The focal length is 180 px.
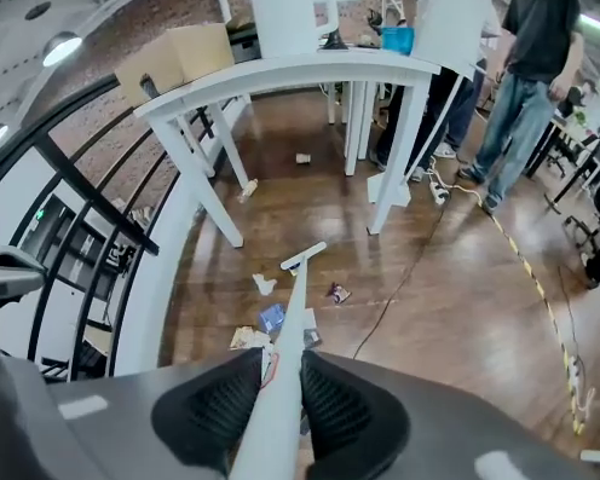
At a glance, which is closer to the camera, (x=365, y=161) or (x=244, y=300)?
(x=244, y=300)

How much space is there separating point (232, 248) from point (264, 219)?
0.252m

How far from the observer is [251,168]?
1.395m

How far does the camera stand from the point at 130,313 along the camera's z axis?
1.977 feet

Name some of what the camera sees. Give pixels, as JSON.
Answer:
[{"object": "broom handle", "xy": [288, 312]}]

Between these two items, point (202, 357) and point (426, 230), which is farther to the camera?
point (426, 230)

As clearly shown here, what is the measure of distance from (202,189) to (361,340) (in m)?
0.861

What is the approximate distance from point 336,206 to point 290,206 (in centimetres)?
27.4

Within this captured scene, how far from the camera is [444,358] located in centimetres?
56.8

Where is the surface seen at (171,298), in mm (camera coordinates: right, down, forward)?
(-699, 305, 822)

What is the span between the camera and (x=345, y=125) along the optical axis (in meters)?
1.724

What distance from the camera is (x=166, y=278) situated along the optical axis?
33.35 inches

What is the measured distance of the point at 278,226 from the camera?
102.3 cm

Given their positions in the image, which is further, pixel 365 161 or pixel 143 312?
pixel 365 161

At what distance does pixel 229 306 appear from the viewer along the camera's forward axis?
0.778 meters

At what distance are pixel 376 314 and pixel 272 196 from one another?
90.9 centimetres

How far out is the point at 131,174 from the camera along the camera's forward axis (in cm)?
326.0

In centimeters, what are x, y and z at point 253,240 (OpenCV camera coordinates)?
(-25.7, -0.2, 98.7)
